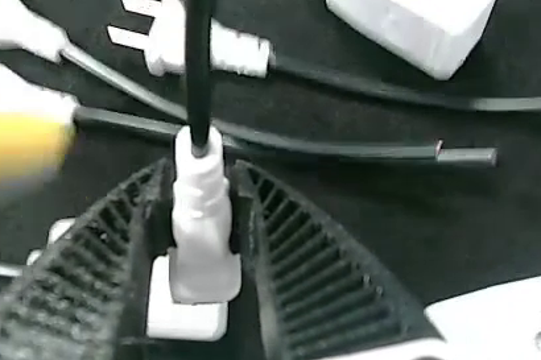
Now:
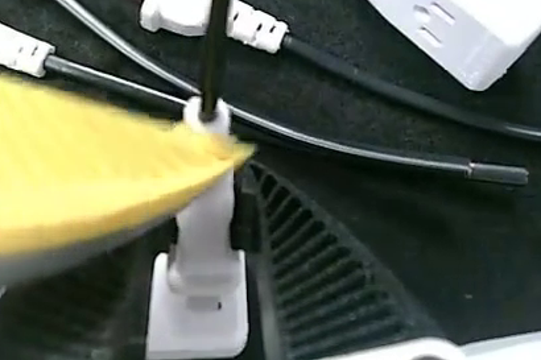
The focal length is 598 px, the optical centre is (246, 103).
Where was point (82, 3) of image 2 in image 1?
[96, 57]
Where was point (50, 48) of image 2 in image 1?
[76, 99]
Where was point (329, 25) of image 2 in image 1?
[309, 40]
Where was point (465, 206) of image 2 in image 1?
[450, 178]
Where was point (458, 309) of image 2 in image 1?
[456, 268]
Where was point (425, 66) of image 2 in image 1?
[398, 61]
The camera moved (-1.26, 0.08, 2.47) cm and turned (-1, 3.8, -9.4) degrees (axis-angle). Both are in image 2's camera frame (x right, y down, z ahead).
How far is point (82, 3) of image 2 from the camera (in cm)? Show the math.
Same point in image 1: (96, 57)
Lens distortion: small
Corrected for the turn = (96, 57) rotated by (1, -3.8, 9.4) degrees = (64, 18)
Disparity in x = 64 − 82 = -18 px
Pixels from centre = 64 − 246 = -182 px
Depth = (focal length × move right − pixels from centre × move ahead) / disparity = (598 × (-1.26) − (-182) × 2.47) / (-18) = (-753.48 − (-449.54)) / (-18) = -303.94 / (-18) = 16.9 cm
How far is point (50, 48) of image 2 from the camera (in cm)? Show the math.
Same point in image 1: (76, 99)
Lens distortion: small
Corrected for the turn = (76, 99) rotated by (1, -3.8, 9.4) degrees = (36, 57)
Disparity in x = 36 − 50 = -14 px
Pixels from centre = 36 − 246 = -210 px
Depth = (focal length × move right − pixels from centre × move ahead) / disparity = (598 × (-1.26) − (-210) × 2.47) / (-14) = (-753.48 − (-518.7)) / (-14) = -234.78 / (-14) = 16.8 cm
